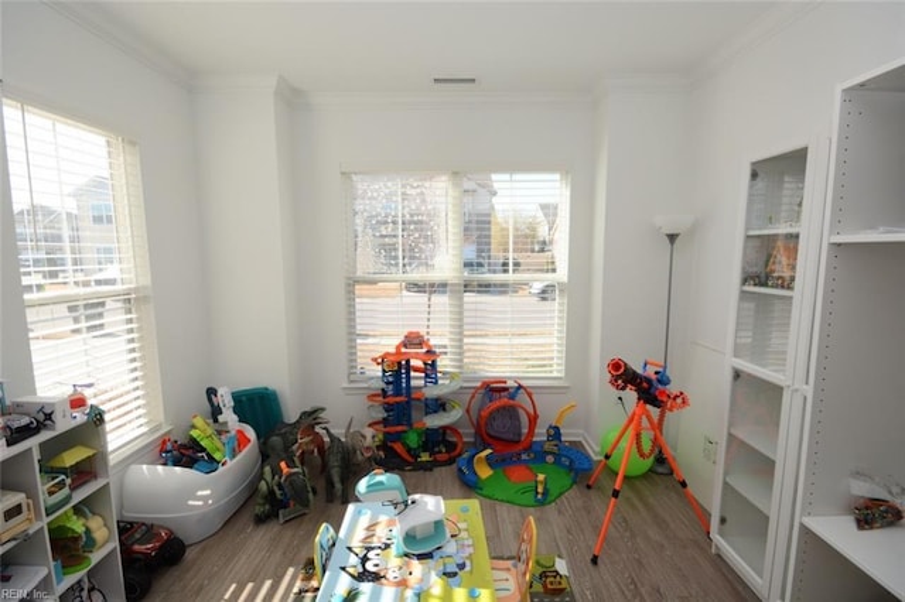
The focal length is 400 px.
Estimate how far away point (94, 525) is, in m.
1.713
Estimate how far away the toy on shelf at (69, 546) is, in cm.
163.9
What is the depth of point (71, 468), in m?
1.692
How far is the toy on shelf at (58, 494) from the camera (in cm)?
154.6
